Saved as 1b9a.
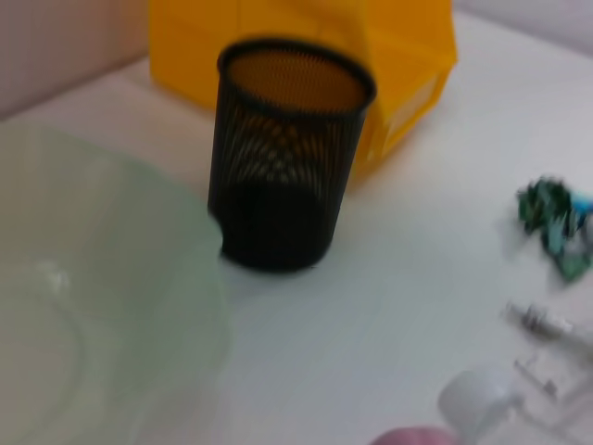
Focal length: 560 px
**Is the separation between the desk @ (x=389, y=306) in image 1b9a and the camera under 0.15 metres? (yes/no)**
No

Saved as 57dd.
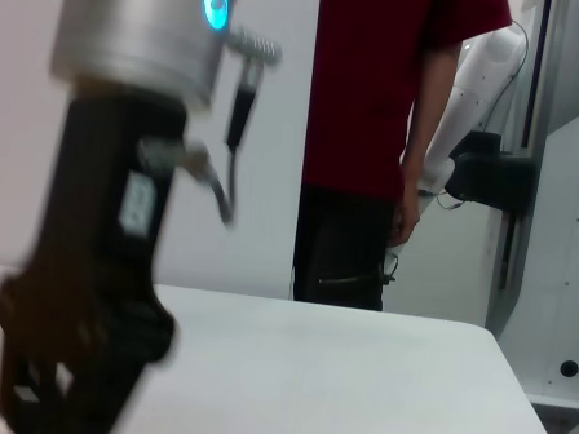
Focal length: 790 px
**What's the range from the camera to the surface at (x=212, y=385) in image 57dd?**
0.532 metres

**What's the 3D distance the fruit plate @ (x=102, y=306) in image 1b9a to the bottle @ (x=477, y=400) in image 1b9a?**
0.183 metres

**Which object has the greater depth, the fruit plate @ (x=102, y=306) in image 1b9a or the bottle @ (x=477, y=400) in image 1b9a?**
The fruit plate

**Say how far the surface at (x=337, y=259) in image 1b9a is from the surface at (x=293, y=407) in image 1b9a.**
0.107 metres

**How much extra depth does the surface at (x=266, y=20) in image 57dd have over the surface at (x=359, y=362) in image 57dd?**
0.148 metres

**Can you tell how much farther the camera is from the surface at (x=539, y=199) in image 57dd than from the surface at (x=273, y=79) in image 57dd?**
1.094 metres

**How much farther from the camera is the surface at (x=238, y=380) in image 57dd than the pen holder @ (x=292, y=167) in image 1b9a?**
0.262 metres

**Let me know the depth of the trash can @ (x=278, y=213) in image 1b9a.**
0.304 metres

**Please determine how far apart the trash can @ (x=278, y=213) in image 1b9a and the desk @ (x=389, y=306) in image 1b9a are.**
0.085 metres

